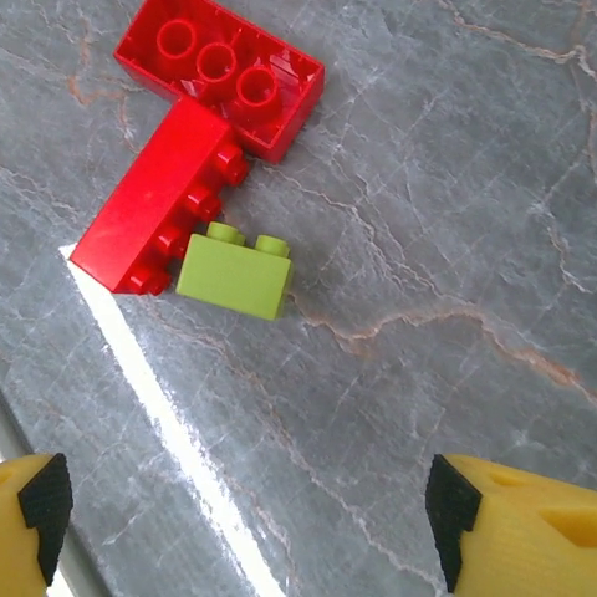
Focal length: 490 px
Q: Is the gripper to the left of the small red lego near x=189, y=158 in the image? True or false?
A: false
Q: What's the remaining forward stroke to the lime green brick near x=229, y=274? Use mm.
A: Close to 66 millimeters.
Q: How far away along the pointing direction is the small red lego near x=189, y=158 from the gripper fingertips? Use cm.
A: Roughly 8.3 centimeters.
